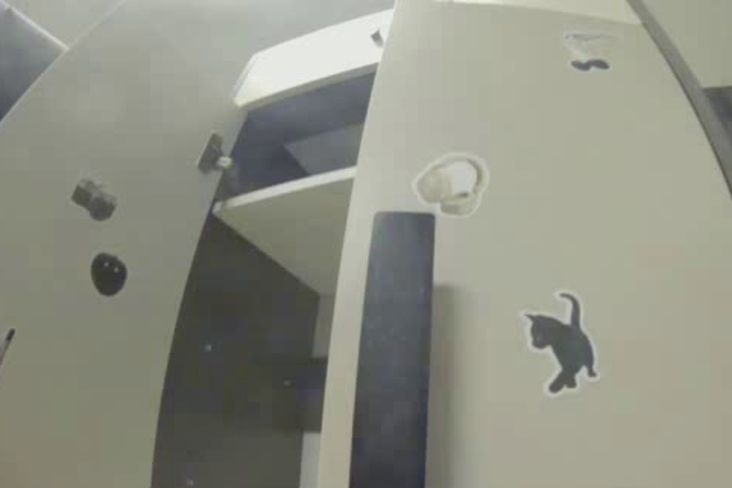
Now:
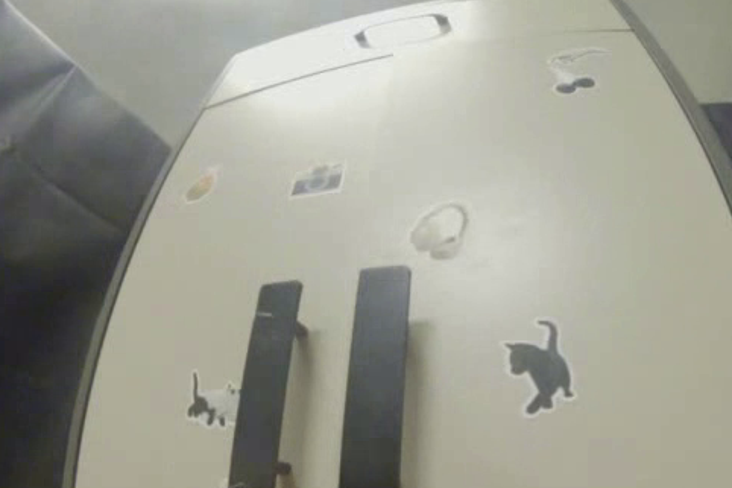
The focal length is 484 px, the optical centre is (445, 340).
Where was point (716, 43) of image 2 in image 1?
[729, 32]
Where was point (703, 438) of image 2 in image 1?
[711, 414]
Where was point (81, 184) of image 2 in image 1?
hidden
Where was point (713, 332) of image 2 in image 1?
[721, 312]
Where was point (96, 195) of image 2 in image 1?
hidden
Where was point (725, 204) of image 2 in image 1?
out of view
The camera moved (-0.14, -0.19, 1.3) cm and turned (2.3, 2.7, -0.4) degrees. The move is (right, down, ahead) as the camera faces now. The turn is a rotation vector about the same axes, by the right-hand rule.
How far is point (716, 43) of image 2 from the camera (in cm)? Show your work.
Same point in image 1: (729, 32)
Lens distortion: too large to triangulate
Depth by eye ≈ 152.8 cm
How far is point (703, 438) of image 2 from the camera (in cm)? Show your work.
Same point in image 1: (711, 414)
Lens distortion: too large to triangulate
Depth by eye ≈ 20.6 cm
